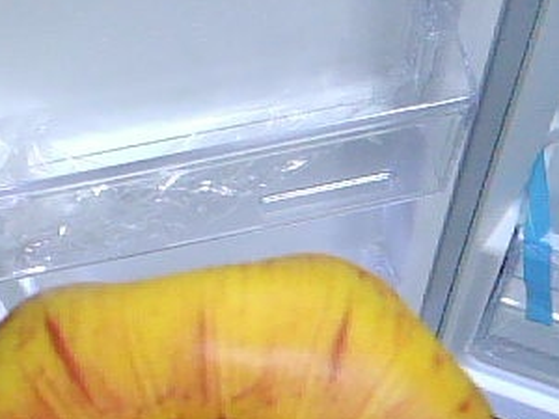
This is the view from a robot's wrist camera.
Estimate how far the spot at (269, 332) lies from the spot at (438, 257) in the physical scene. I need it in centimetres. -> 68.9
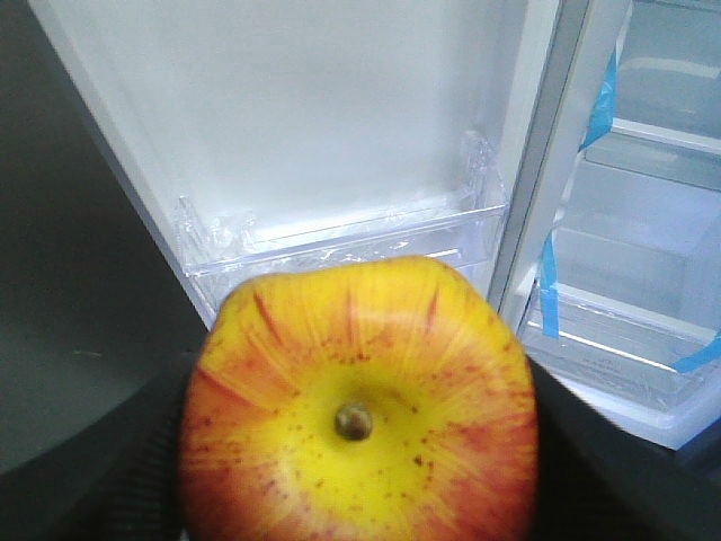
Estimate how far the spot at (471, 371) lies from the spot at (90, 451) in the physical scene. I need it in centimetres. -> 5.7
